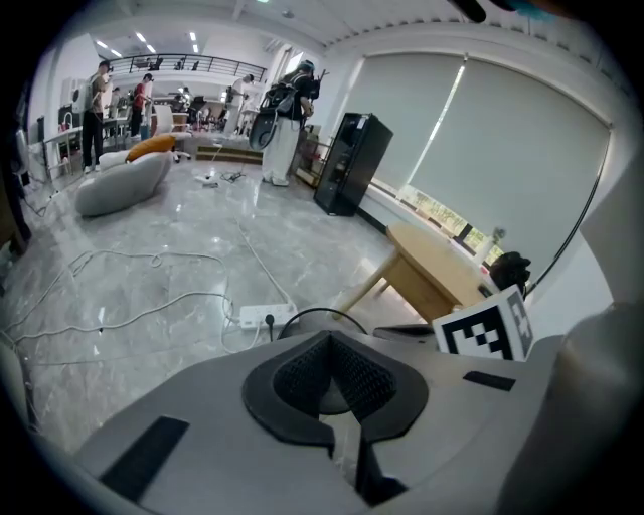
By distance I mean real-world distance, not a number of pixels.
the point at x=432, y=148 → the point at x=406, y=144 length: 0.33 m
the point at x=406, y=144 camera distance: 1.45 m
the point at x=367, y=200 camera distance: 1.80 m
